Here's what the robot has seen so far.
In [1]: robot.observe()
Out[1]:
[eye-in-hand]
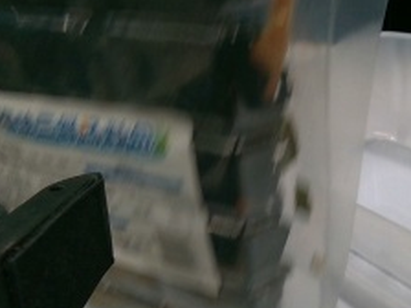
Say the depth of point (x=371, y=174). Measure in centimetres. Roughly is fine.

30

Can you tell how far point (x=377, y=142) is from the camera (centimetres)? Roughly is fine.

33

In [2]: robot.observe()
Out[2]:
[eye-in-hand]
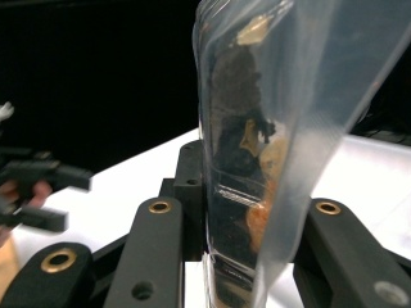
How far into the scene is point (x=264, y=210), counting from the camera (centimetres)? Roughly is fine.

7

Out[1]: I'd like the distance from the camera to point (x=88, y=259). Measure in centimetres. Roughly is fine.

9

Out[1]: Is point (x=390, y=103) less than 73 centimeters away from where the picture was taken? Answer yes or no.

yes

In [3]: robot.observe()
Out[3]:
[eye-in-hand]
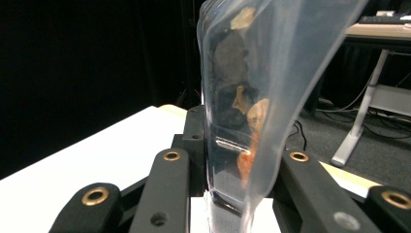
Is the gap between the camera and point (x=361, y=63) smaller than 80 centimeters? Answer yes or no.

no

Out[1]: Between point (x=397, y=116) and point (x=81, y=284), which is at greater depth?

point (x=397, y=116)

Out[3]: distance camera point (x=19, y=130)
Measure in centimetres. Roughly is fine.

90

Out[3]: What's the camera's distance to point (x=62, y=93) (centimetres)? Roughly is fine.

99

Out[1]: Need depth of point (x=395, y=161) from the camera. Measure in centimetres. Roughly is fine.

30

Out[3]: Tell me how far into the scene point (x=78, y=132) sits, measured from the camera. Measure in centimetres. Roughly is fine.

109

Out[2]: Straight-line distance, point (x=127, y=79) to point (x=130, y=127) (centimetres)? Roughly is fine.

22

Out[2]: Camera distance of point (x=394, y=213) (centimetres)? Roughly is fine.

24

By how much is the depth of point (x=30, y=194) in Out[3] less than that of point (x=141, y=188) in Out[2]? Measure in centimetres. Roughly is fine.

13

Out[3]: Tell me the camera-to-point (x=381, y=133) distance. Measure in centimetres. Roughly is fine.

146

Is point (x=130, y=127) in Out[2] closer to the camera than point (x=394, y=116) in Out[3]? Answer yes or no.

yes

